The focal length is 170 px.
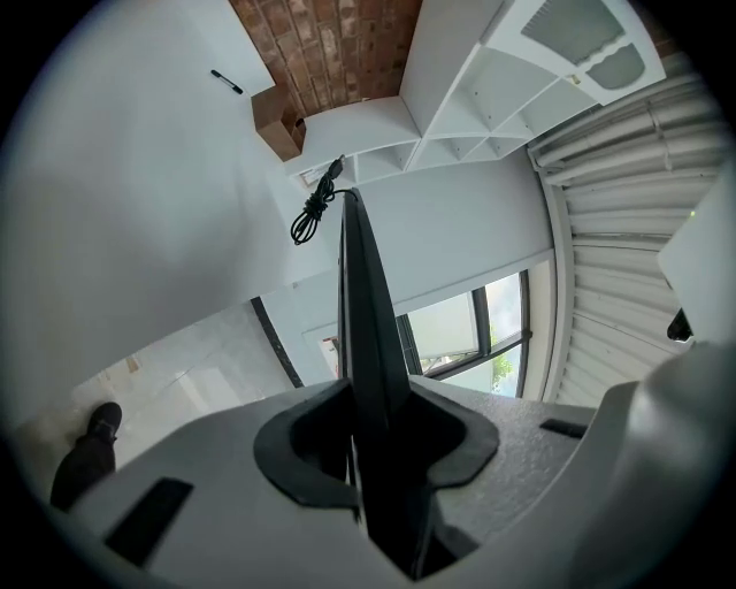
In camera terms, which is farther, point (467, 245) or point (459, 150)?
point (467, 245)

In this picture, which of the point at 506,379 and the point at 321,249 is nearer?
the point at 321,249

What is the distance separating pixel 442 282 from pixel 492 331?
1154 millimetres

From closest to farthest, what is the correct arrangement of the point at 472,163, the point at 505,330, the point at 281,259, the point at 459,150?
the point at 281,259, the point at 459,150, the point at 472,163, the point at 505,330

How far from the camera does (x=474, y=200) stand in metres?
1.120

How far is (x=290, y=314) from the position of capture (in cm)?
122.0

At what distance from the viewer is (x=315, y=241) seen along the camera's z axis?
28.56 inches

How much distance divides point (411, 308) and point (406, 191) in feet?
2.771

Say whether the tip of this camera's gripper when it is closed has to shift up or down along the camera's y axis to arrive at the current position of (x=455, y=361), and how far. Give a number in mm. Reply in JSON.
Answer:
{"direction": "down", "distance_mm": 726}

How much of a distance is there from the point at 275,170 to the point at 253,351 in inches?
44.89

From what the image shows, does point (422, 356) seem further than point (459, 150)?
Yes

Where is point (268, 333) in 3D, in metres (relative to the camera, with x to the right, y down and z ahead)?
(-0.784, 0.310, 1.232)

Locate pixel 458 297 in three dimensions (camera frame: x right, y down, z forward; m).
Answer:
(0.905, 0.040, 1.649)

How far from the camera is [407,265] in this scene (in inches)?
47.38

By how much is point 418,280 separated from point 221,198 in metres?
1.176

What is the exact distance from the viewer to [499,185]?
1.095 metres

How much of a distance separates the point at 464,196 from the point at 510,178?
55.1cm

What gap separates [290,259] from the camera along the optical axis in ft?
1.535

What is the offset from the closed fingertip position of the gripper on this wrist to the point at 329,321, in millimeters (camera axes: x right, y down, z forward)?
(-298, 154, 1139)

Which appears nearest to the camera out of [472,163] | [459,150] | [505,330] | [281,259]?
[281,259]

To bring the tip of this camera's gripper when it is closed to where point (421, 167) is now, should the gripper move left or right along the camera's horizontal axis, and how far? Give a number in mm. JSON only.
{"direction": "right", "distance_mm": 263}

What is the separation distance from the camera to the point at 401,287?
1234mm

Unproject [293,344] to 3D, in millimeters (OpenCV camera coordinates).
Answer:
(-586, 400, 1265)

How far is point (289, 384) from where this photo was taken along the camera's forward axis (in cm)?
130.6

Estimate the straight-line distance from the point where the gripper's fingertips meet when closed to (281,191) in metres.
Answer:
0.580

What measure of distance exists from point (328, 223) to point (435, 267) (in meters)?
0.803

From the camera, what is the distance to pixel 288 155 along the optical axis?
1.546 ft
